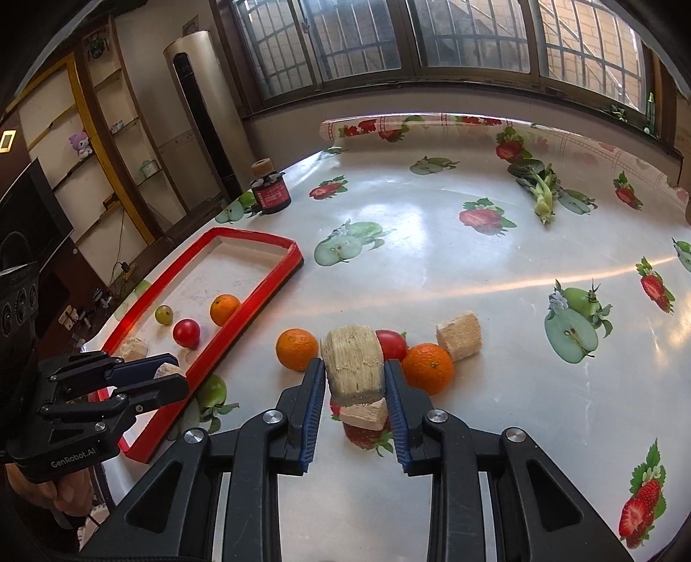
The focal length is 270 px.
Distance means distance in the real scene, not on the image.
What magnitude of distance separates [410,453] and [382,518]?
11.0 cm

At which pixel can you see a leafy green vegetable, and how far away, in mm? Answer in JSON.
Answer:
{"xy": [542, 188], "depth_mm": 285}

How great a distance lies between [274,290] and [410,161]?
0.375m

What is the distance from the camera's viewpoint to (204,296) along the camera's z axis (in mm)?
311

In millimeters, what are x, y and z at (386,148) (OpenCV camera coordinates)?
(76, -334, 527)

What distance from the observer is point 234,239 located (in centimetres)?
37.0

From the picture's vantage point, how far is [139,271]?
1431 mm

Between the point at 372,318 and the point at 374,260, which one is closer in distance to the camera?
the point at 372,318

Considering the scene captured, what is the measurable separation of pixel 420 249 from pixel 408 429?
234mm

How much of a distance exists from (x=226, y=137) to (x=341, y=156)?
1551 millimetres

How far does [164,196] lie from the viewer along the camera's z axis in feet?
5.240

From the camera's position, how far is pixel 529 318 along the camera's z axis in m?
0.196

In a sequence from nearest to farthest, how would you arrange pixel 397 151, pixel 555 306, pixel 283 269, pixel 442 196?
pixel 555 306, pixel 283 269, pixel 442 196, pixel 397 151

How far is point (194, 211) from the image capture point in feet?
4.751

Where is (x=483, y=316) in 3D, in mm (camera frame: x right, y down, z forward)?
(113, 16, 210)

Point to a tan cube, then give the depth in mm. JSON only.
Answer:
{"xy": [459, 335], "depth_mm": 177}

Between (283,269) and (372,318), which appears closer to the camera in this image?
(372,318)

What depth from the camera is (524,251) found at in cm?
24.7

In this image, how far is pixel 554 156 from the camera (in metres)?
0.350
